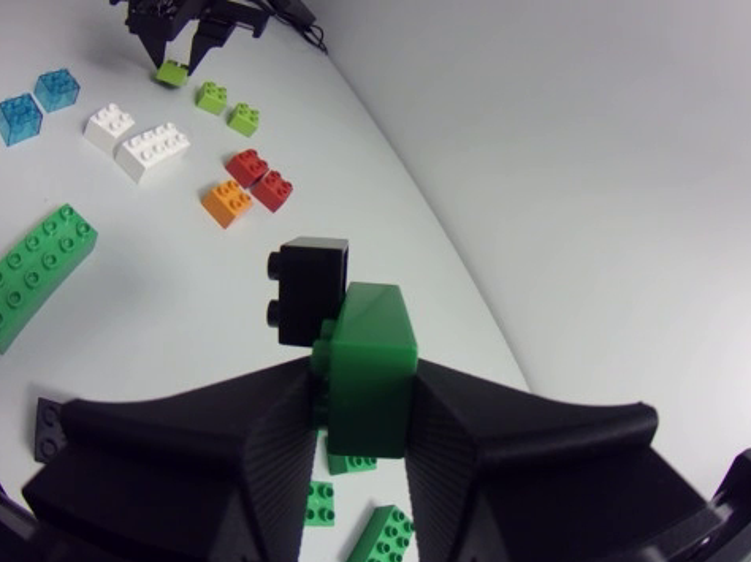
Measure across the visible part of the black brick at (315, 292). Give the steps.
Physical size ~ 2.0 cm
Edge pixels: (279, 292), (344, 292)
Apparent size = 344 - 279 = 65 px
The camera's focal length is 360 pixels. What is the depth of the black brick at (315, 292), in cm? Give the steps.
Distance from the camera = focal length * physical size / apparent size = 360 * 2.0 / 65 = 11.1 cm
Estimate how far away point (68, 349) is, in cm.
14.4
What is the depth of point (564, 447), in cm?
3.6
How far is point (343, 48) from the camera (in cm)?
88.4
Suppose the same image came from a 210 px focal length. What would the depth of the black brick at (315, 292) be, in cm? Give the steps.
Distance from the camera = focal length * physical size / apparent size = 210 * 2.0 / 65 = 6.5 cm
